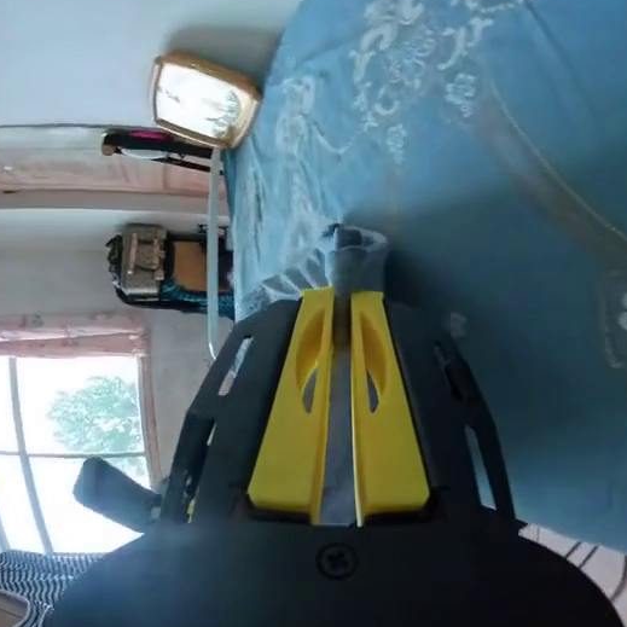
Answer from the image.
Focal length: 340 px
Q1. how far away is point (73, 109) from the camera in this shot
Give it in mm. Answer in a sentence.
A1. The depth of point (73, 109) is 948 millimetres.

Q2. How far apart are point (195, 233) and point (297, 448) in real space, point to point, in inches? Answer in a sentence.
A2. The 3D distance between point (195, 233) and point (297, 448) comes to 104.0 inches.

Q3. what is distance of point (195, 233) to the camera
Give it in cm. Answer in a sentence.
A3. Point (195, 233) appears at a camera distance of 247.3 centimetres.

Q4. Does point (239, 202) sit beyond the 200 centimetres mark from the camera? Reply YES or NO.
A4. NO

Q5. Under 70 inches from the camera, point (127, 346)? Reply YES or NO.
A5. NO

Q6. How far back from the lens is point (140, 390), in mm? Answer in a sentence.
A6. The camera is separated from point (140, 390) by 2894 millimetres.

